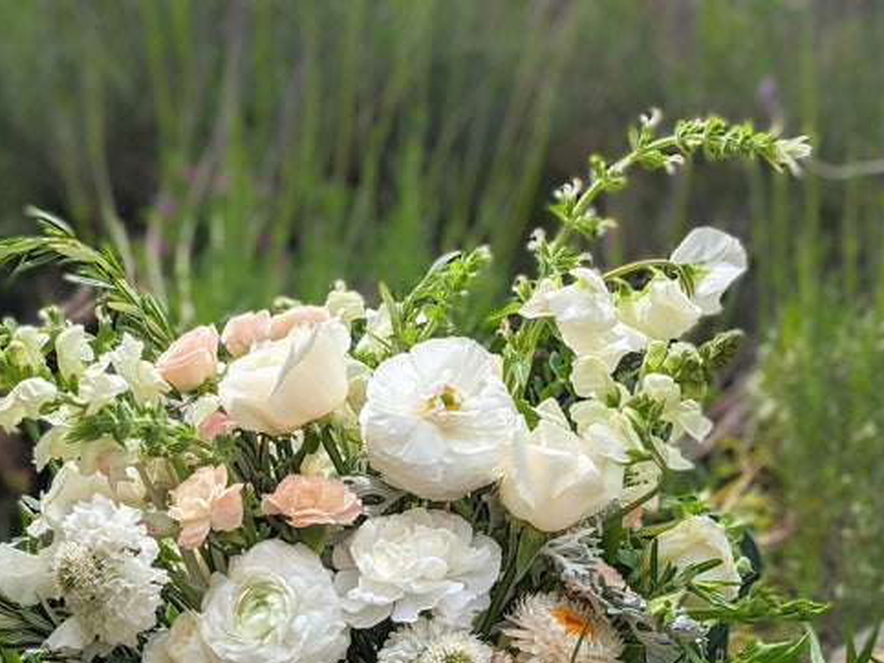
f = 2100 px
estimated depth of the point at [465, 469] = 98.8 centimetres
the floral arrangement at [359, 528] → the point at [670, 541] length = 15.5 centimetres
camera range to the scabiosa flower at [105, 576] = 96.8 centimetres
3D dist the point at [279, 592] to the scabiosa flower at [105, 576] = 8.1 centimetres
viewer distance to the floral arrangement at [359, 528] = 101.9 centimetres
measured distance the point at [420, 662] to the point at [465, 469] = 9.3 centimetres
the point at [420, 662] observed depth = 98.7 centimetres
